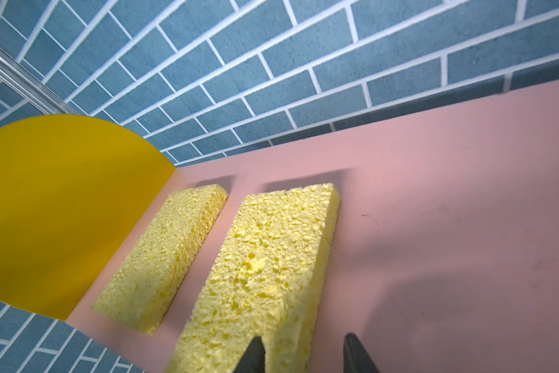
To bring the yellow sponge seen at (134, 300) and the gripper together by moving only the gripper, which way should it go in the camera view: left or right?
Left
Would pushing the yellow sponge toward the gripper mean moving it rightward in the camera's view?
Yes
